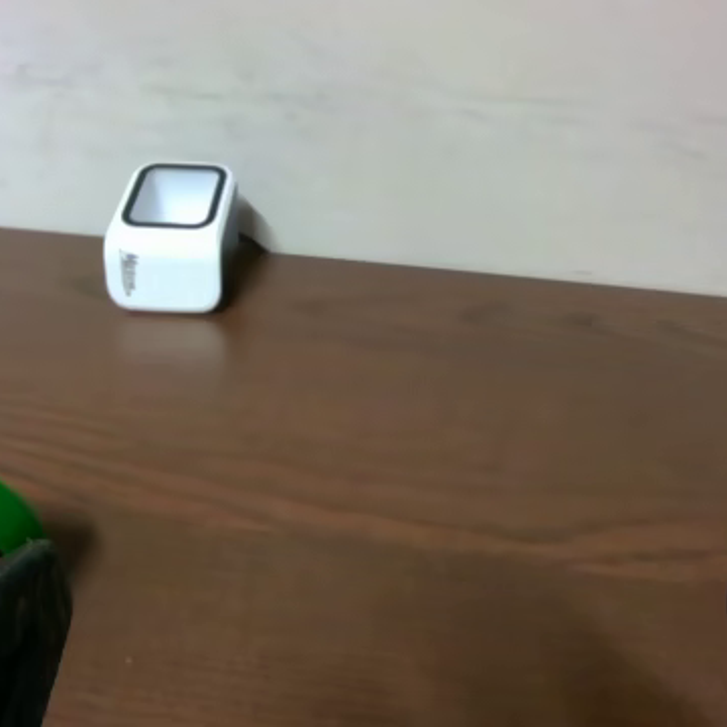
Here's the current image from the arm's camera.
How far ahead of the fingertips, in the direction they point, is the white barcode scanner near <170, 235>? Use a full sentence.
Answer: The forward offset of the white barcode scanner near <170, 235> from the gripper's fingertips along the tool axis is 404 millimetres.
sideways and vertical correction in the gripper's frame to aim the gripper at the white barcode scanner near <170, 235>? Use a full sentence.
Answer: To line the gripper up with the white barcode scanner near <170, 235> in its own frame, it should move 166 millimetres to the left and 45 millimetres down.
